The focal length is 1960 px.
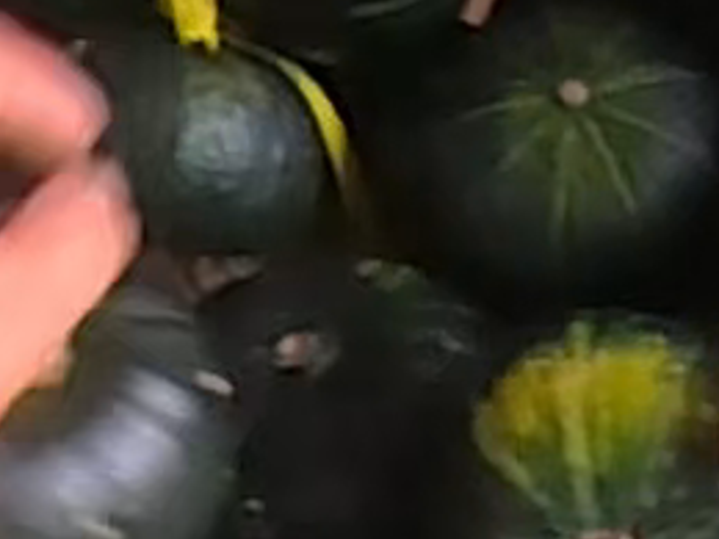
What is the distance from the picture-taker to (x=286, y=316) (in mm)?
480

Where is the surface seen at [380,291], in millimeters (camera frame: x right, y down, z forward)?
(5, 5, 478)

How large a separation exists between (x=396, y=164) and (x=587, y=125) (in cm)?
5.6

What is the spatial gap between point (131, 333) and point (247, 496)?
0.191 feet

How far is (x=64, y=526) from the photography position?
403 mm

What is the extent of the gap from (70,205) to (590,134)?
0.502 ft

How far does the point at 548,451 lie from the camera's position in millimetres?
400

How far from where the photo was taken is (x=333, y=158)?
1.686ft

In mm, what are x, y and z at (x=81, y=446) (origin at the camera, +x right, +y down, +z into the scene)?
(-56, 36, 406)

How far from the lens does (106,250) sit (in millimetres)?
378

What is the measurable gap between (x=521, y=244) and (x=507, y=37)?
0.057m

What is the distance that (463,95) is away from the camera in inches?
19.51

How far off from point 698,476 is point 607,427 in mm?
21

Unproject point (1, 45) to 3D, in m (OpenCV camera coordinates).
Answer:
(-0.069, -0.044, 0.388)

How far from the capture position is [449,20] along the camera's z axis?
1.651 feet

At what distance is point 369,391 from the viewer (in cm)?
45.9

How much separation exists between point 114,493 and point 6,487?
22 millimetres

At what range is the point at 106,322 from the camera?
1.380ft
